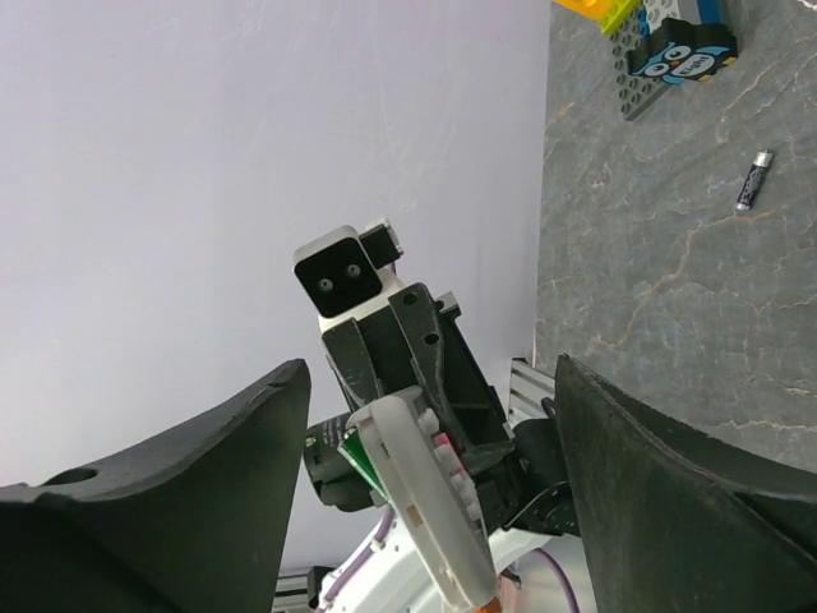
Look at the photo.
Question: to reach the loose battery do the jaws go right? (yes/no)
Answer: Yes

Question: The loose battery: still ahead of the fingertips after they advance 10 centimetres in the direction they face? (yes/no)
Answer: Yes

